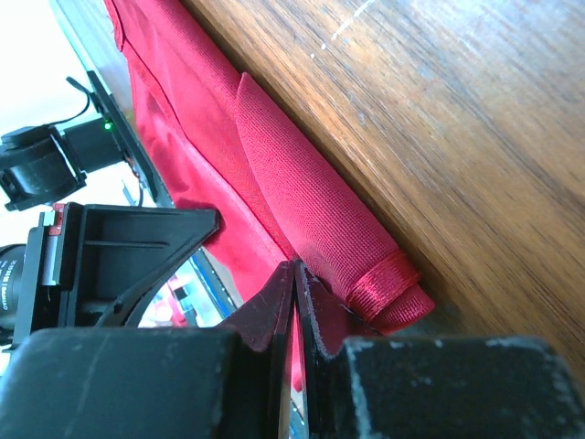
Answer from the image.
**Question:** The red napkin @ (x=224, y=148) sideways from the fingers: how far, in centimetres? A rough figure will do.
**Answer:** Measured left/right from the fingertips, the red napkin @ (x=224, y=148) sits 3 cm left.

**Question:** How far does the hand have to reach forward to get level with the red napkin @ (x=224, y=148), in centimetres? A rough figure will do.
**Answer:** Depth-wise, along the approach, the red napkin @ (x=224, y=148) lies in front of the fingers by 4 cm.

